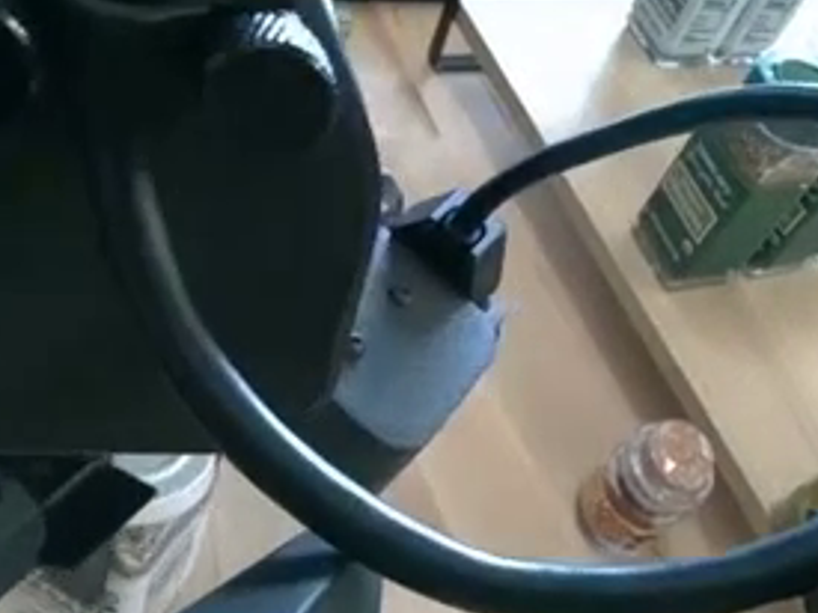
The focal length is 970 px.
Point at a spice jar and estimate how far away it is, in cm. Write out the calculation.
Location: (649, 486)
Opposite edges: (614, 453), (679, 519)
Apparent size = sqrt((679 - 614)^2 + (519 - 453)^2) = 93 px
Physical size: about 3.6 cm
Distance = focal length * physical size / apparent size = 970 * 3.6 / 93 = 37.5 cm
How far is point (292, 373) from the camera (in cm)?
11.4
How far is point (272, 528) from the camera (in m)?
0.365
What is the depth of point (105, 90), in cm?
8.8
